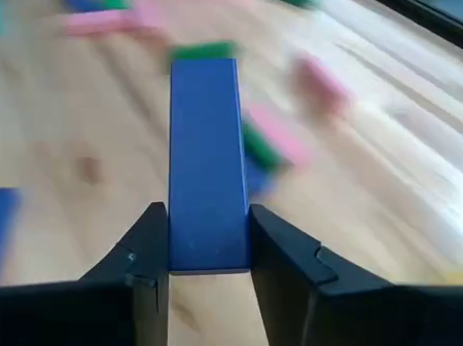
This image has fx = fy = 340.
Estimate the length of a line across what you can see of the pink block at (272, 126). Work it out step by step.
Actual span ~ 8.0 cm
Opposite edges: (249, 103), (308, 162)
Span in pixels = sqrt((308 - 249)**2 + (162 - 103)**2) = 83 px
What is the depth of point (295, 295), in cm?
6.9
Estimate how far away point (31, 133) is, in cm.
30.2
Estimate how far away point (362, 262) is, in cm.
24.0
